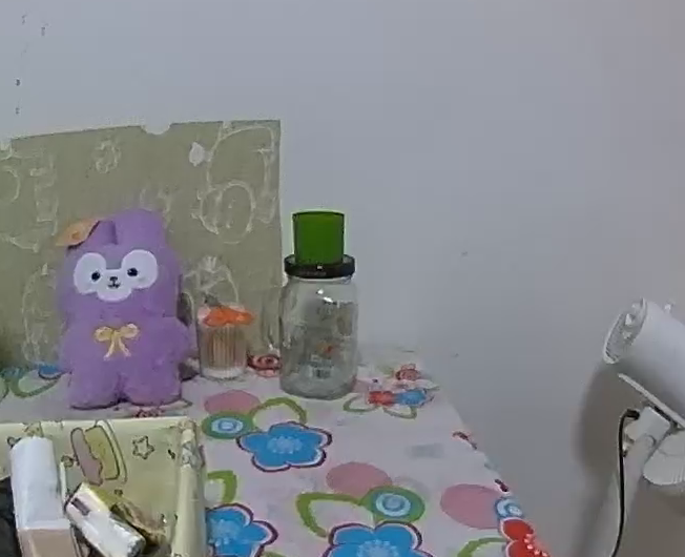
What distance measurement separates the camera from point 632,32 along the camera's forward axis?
786 mm

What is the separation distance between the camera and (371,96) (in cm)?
74.8

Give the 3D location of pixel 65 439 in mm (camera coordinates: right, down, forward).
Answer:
(-177, 101, 378)

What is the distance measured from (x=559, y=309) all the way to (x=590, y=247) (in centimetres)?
9.6

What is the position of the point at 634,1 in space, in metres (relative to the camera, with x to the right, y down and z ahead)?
(0.415, -0.393, 0.777)

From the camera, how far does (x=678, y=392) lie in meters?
0.705

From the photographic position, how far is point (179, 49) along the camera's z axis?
693 mm

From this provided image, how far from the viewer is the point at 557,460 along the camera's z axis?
91.6 cm

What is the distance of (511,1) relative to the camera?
750 millimetres

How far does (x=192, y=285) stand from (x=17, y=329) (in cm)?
22.8

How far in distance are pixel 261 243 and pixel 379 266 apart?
14.7cm

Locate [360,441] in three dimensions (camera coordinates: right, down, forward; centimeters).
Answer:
(1.8, 14.6, 57.2)

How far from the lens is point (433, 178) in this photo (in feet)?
2.576

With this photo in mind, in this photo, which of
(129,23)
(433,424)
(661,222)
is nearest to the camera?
(433,424)

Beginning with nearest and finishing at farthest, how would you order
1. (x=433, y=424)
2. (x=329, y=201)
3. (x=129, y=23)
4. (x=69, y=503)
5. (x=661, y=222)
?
(x=69, y=503)
(x=433, y=424)
(x=129, y=23)
(x=329, y=201)
(x=661, y=222)

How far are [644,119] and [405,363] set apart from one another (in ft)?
1.595

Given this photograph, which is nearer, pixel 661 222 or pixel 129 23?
pixel 129 23

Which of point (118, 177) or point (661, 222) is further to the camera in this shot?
point (661, 222)

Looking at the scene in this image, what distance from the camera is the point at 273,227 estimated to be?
2.501ft

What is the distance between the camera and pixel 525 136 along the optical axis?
793 millimetres

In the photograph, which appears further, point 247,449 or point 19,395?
point 19,395

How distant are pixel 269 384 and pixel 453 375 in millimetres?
278

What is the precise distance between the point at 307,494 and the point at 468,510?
0.128 meters
